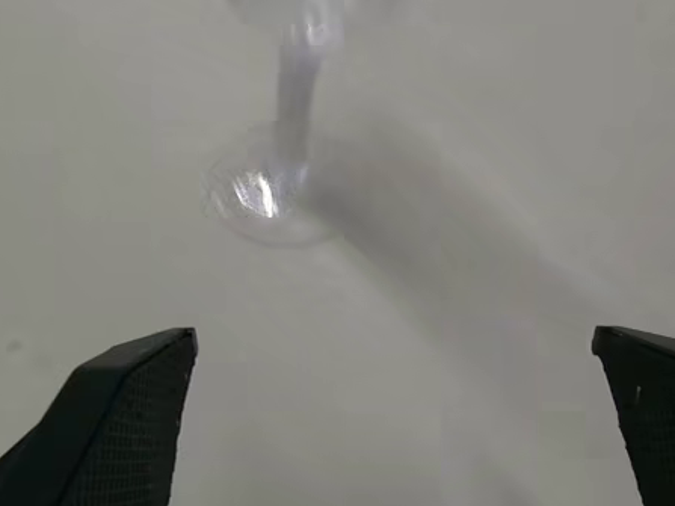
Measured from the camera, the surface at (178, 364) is 9 cm away.
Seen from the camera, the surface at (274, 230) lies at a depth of 27 cm.
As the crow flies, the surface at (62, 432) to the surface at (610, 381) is 8 cm.
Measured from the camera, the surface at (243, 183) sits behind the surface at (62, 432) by 21 cm.
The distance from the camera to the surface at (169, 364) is 9 cm.
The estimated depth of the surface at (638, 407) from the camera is 9 cm.
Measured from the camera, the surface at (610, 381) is 10 cm away.
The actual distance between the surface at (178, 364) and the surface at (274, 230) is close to 18 cm.
